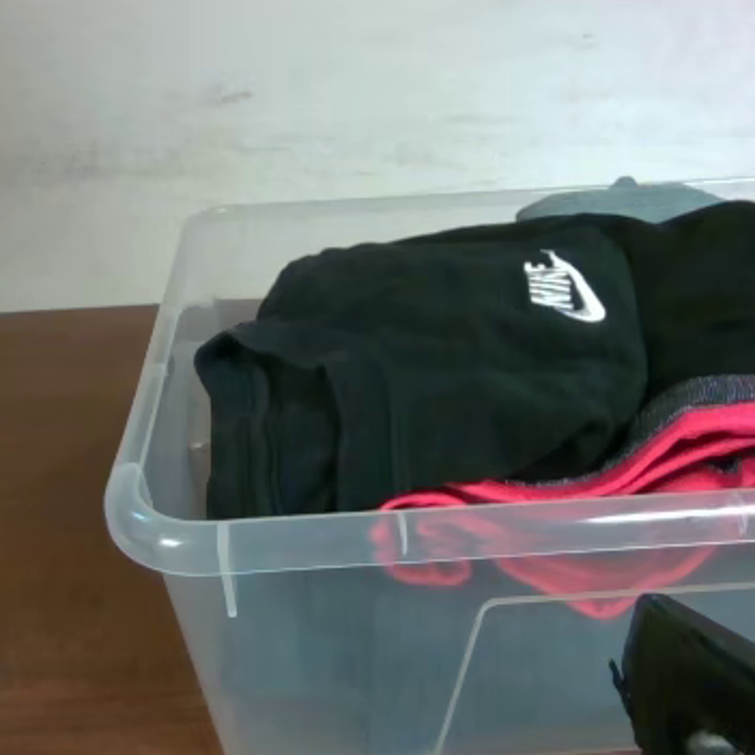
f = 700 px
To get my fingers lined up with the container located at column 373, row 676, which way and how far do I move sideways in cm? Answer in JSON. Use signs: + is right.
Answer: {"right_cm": 2.5}
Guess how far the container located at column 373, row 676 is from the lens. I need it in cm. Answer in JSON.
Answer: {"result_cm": 20.7}
